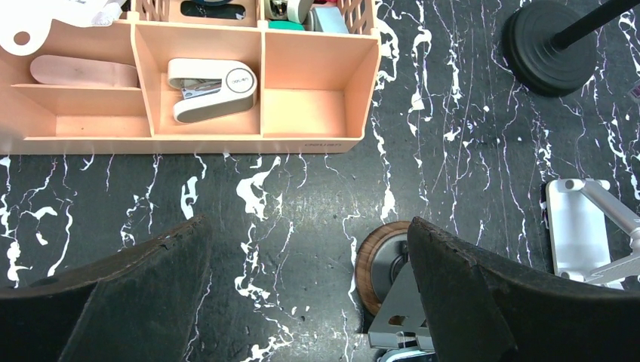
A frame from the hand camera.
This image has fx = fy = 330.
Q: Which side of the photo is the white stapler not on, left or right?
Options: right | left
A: right
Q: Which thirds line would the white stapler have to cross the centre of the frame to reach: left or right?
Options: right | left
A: right
